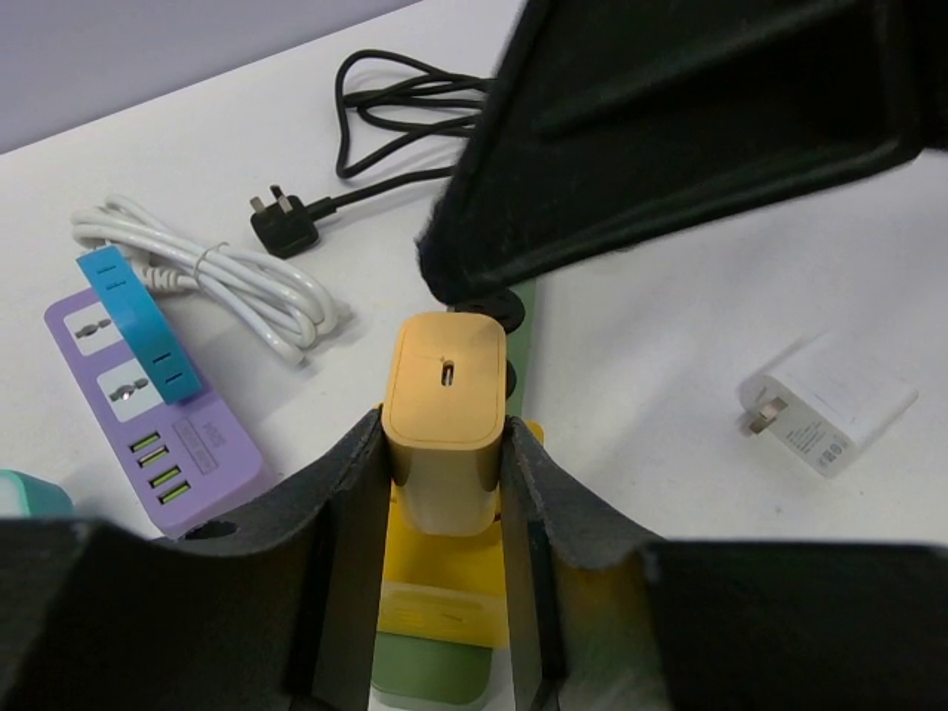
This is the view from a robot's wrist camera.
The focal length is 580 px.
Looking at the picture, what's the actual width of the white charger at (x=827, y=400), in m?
Edge to edge, the white charger at (x=827, y=400) spans 0.060m.
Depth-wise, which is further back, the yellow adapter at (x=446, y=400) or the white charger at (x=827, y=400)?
As for the yellow adapter at (x=446, y=400) and the white charger at (x=827, y=400), the farther away is the white charger.
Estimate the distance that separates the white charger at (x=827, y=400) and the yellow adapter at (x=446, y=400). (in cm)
The vector from the white charger at (x=827, y=400) to the yellow adapter at (x=446, y=400) has a length of 22.4cm.
